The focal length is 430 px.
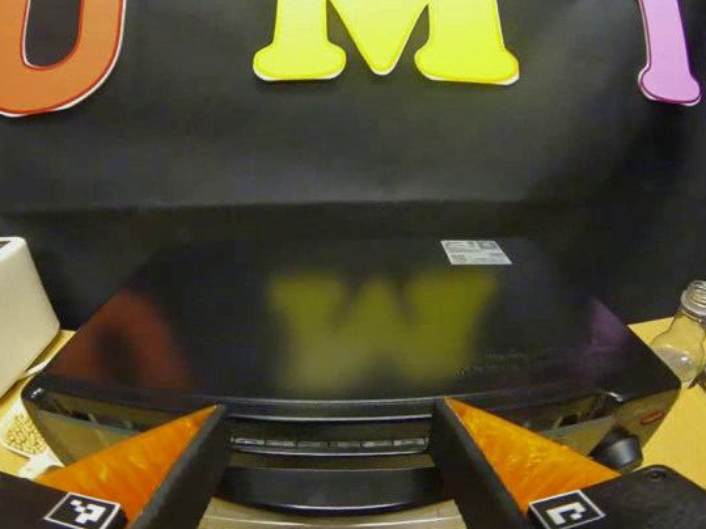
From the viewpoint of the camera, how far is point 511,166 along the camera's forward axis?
1.678ft

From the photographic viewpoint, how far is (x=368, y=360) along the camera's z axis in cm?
18.2

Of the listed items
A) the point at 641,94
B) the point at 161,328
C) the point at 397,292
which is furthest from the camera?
the point at 641,94

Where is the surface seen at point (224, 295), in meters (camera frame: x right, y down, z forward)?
(-0.075, 0.021, 0.237)

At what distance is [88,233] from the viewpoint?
47.4 cm

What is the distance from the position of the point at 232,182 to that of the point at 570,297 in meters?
0.40

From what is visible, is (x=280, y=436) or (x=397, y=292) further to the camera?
(x=397, y=292)

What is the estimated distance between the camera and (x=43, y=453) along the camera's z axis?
0.26m

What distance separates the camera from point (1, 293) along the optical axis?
34.7cm

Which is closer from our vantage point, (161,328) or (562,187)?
(161,328)

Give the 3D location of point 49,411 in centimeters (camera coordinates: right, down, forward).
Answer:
(-13.9, 8.1, 14.5)

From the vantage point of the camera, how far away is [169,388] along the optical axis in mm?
158

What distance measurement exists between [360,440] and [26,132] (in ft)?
1.90

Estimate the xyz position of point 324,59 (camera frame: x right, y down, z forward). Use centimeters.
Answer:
(-3.3, -27.9, 44.6)

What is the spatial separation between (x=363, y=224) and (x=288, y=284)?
11.07 inches

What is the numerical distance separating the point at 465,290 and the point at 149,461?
7.79 inches

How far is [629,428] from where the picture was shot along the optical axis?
161mm

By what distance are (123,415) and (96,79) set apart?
0.48 m

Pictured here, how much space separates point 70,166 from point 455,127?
0.50 meters

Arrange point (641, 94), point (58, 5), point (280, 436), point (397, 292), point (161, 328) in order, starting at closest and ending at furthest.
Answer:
point (280, 436)
point (161, 328)
point (397, 292)
point (58, 5)
point (641, 94)

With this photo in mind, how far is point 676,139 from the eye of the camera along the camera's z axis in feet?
1.66

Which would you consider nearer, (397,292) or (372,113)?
(397,292)

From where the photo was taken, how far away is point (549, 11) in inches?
16.80
